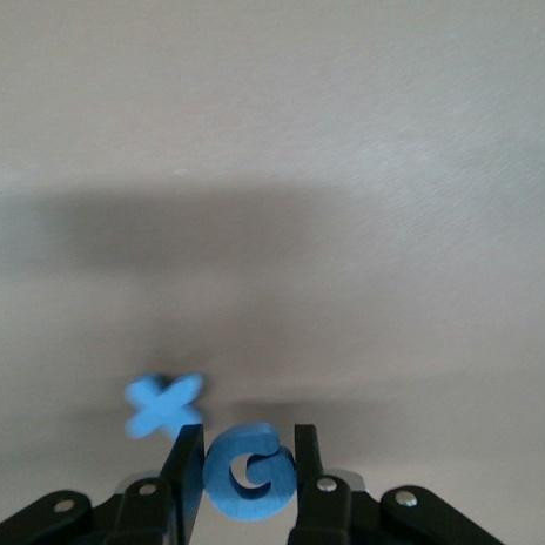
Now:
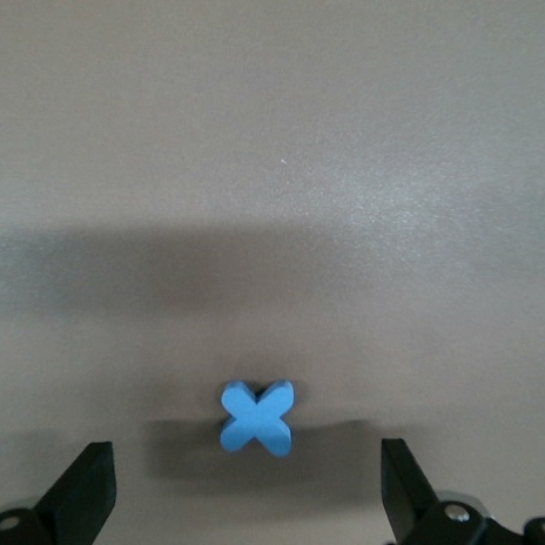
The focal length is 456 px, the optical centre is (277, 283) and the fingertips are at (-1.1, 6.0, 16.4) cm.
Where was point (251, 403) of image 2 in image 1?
[156, 394]
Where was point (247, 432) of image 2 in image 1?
[150, 422]
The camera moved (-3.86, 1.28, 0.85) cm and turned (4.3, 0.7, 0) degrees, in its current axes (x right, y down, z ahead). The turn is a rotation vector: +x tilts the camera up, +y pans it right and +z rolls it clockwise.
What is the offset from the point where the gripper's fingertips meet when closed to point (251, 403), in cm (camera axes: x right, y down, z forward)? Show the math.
Match in image 1: (156, 394)
Lens distortion: small
With the camera's turn undone = (156, 394) rotated by (-4.3, -0.7, 0) degrees = (147, 431)
Disparity in x = 147 - 251 = -104 px
Pixels from centre = 147 - 277 = -130 px
Depth = (focal length * move right - pixels from centre * move ahead) / disparity = (456 * (-3.86) - (-130) * 0.85) / (-104) = (-1760.16 - (-110.5)) / (-104) = -1649.66 / (-104) = 15.9 cm
Right of the camera = (x - centre x) * depth / focal length = (251 - 277) * 15.9 / 456 = -0.9 cm
Down from the camera = (y - centre y) * depth / focal length = (403 - 283) * 15.9 / 456 = 4.2 cm
From the fingertips = (right, down, depth) - fingertips = (-0.9, 4.2, 15.9) - (-1.1, 6.0, 16.4) = (0.2, -1.8, -0.5) cm
Between the fingers? no
